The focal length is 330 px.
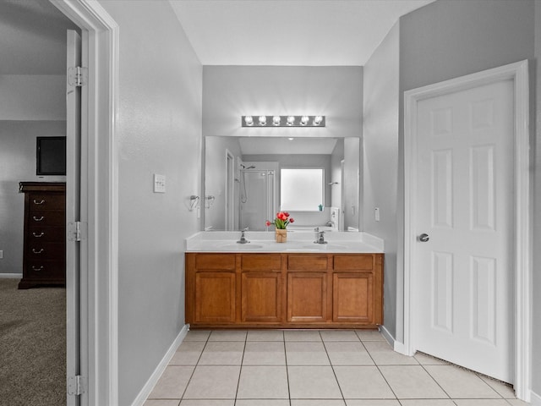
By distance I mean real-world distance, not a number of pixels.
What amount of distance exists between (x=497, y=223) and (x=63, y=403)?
2872 millimetres

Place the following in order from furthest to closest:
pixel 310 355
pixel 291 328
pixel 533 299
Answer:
1. pixel 291 328
2. pixel 310 355
3. pixel 533 299

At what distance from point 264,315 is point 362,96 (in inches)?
95.7

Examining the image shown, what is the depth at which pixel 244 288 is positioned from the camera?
290cm

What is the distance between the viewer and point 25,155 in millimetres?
4578

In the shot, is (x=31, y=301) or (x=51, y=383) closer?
(x=51, y=383)

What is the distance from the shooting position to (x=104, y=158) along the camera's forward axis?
59.8 inches

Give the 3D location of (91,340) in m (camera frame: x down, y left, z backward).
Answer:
(0.64, 0.84, -1.52)

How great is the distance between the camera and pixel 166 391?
203cm

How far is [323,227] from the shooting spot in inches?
139

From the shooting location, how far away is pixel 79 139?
153 cm

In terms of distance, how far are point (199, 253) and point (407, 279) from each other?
1.74 metres

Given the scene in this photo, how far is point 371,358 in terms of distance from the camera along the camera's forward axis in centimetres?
247

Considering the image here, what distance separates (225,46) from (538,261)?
9.54 feet

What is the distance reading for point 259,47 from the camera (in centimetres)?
303

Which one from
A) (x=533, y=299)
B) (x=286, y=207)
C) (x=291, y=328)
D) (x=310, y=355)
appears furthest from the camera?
(x=286, y=207)

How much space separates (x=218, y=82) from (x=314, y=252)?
203cm

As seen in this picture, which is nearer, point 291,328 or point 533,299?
point 533,299

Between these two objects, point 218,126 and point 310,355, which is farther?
point 218,126

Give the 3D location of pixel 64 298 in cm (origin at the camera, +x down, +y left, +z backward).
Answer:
(114, 248, -392)

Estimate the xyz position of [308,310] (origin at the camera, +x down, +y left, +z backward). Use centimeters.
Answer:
(96, -34, -291)

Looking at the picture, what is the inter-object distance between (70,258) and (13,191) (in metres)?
4.08

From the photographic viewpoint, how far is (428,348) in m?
2.46
